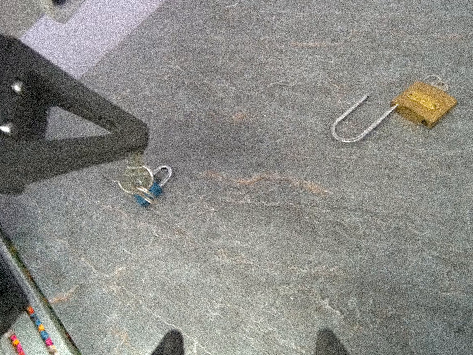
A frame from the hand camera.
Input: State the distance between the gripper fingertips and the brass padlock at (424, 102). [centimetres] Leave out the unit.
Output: 35.5
